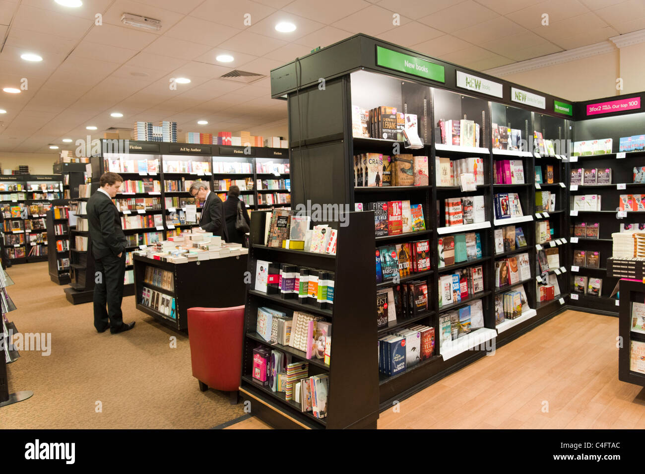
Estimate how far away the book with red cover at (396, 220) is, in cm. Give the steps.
Edges: (394, 200), (395, 235)
Actual size ≈ 28.7 cm
Apparent size = √((395 − 394)² + (235 − 200)²) = 35 px
Focal length ≈ 410 px
Depth = focal length × actual size ÷ apparent size = 410 × 28.7 ÷ 35 = 336.2 cm
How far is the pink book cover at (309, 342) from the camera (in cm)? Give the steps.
Edges: (311, 320), (309, 359)
Actual size ≈ 26.2 cm
Apparent size = √((311 − 309)² + (359 − 320)²) = 39 px
Depth = focal length × actual size ÷ apparent size = 410 × 26.2 ÷ 39 = 275.4 cm
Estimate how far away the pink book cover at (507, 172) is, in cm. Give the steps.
Edges: (505, 159), (507, 184)
Actual size ≈ 28.8 cm
Apparent size = √((507 − 505)² + (184 − 159)²) = 25 px
Depth = focal length × actual size ÷ apparent size = 410 × 28.8 ÷ 25 = 472.3 cm
